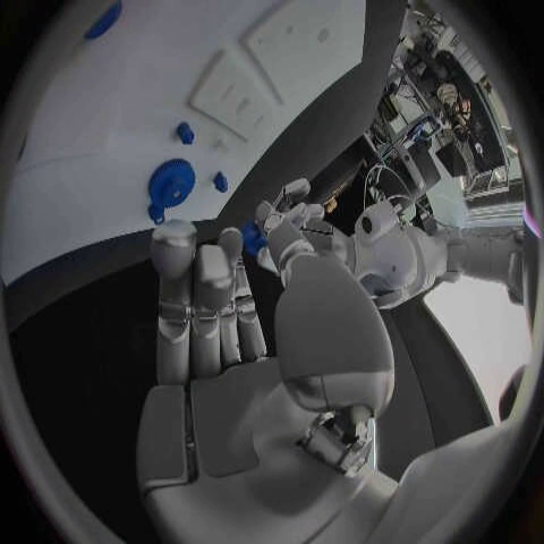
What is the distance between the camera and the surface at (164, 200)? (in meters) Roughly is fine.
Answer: The camera is 0.15 m from the surface at (164, 200).
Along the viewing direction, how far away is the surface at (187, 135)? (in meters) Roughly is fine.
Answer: I'd estimate 0.11 m.
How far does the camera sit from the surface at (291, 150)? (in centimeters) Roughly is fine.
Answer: It's 30 cm away.
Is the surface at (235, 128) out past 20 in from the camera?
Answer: Nope.
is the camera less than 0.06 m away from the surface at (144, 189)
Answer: Nope.
